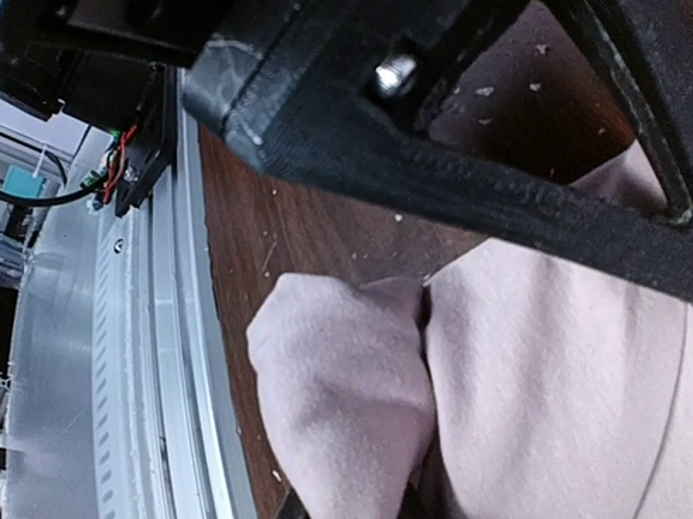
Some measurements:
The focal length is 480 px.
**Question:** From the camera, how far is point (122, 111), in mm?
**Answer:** 320 millimetres

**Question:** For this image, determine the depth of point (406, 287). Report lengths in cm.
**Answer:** 11.3 centimetres

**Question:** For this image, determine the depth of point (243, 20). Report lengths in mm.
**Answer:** 53 millimetres

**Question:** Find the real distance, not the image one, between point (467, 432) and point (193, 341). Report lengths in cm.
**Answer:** 13.2 centimetres

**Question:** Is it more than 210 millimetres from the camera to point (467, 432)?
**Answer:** no

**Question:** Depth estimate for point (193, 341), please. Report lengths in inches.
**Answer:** 7.5 inches

